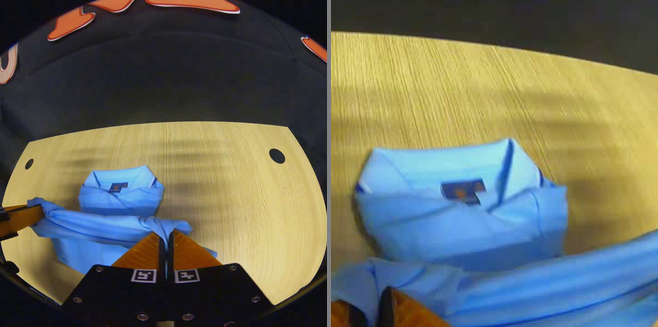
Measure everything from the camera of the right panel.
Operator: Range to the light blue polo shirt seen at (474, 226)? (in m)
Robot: 0.290 m
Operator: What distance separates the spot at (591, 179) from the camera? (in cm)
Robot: 39.9 cm
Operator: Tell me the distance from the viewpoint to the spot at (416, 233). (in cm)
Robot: 26.6 cm
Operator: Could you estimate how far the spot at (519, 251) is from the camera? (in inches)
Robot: 11.7 in
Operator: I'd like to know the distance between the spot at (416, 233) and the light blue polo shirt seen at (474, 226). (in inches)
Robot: 2.0 in
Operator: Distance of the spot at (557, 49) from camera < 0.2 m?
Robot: no
